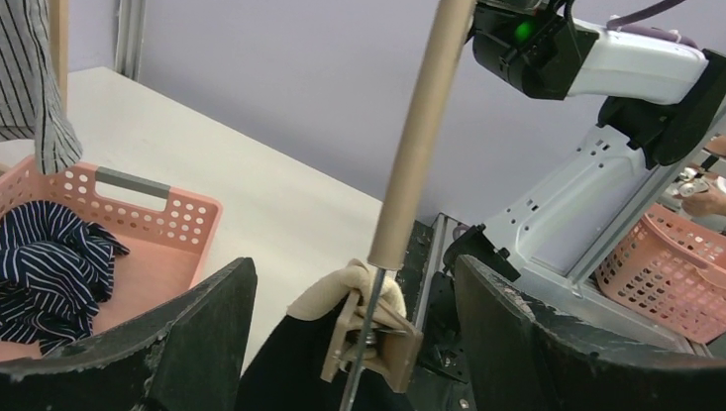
Estimate, in the real 3D scene, the distance from the spot at pixel [505, 337] to the navy striped underwear at [23, 273]. Measure in inches.
approx. 15.4in
Tell me if the navy striped underwear at [23, 273] is farther away than the spot at pixel [445, 152]. Reply YES or NO.
NO
need distance the spot at pixel [534, 388] to the spot at pixel [548, 205]
Measure in inches.
approx. 18.4in
Any idea how far the spot at pixel [445, 152] is from the spot at pixel [640, 226]? Measure in inches.
approx. 15.4in
I need to know which is nearer the camera, the spot at pixel [548, 205] or the spot at pixel [400, 106].
the spot at pixel [548, 205]
